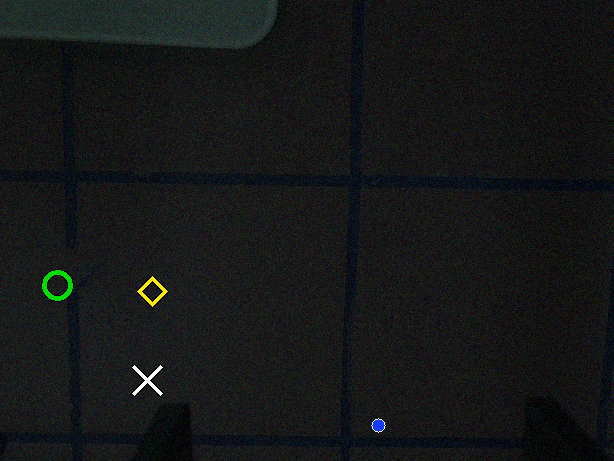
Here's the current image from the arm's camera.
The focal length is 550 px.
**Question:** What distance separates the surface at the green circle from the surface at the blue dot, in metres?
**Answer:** 0.31 m

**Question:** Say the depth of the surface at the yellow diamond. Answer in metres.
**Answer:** Depth: 0.48 m.

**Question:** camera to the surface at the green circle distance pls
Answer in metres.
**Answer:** Its depth is about 0.48 m.

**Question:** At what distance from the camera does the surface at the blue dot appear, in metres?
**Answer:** I'd say 0.50 m.

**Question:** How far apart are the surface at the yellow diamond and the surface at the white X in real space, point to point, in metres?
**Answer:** I'd say 0.08 m.

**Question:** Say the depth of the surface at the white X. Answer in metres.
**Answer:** Around 0.49 m.

